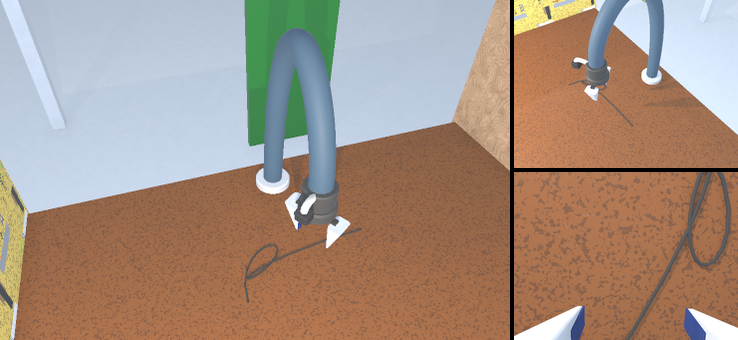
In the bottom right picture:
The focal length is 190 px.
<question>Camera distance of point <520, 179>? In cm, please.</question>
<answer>19 cm.</answer>
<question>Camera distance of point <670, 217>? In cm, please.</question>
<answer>20 cm.</answer>
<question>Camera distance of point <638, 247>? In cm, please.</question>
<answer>21 cm.</answer>
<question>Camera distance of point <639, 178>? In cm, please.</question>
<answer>20 cm.</answer>
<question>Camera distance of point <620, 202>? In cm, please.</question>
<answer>20 cm.</answer>
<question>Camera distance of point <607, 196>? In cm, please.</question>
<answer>20 cm.</answer>
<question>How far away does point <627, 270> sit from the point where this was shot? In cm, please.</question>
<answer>21 cm.</answer>
